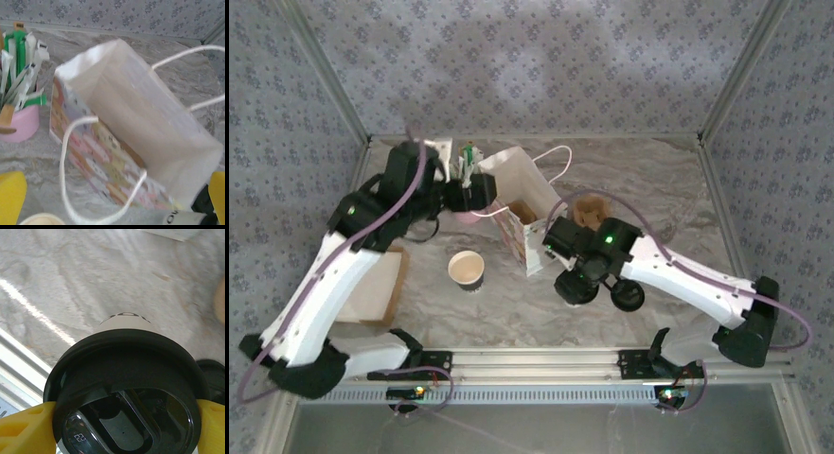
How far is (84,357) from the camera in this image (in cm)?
8.6

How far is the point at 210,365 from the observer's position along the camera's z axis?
25.6 centimetres

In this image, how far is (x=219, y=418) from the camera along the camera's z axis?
2.69 inches

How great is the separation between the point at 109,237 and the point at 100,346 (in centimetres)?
19.3

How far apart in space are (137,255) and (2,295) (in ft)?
0.60

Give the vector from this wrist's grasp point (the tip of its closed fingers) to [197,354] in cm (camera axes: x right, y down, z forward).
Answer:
(11.9, -1.6, 16.9)

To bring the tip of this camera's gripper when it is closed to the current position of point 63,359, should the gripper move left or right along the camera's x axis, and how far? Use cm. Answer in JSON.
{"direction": "left", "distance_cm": 2.9}

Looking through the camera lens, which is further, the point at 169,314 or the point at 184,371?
the point at 169,314

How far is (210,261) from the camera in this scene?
22.9 centimetres

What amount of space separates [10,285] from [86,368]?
0.712 ft

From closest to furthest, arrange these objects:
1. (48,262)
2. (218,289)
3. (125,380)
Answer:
1. (125,380)
2. (218,289)
3. (48,262)

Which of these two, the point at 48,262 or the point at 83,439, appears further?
the point at 48,262

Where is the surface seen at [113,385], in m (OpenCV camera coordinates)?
(0.001, 0.016, 0.068)

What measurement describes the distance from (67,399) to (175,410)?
0.149 feet

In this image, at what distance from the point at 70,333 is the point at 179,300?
0.511ft

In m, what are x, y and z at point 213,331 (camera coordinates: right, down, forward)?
(0.146, -0.014, 0.253)

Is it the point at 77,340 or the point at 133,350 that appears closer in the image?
the point at 133,350

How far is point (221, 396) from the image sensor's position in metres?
0.26

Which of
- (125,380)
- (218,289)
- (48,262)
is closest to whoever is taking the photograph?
(125,380)

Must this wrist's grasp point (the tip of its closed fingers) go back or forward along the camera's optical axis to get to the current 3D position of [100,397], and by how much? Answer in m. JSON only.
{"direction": "back", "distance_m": 0.022}

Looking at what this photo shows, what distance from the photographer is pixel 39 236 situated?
225 mm

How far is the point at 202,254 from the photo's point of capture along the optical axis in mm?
227

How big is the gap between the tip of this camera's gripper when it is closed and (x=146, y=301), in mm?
179

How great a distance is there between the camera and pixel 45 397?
95 mm

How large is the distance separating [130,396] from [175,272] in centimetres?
20.9

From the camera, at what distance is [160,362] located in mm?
80

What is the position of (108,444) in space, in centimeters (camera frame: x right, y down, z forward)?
(-0.2, 4.8, 8.4)
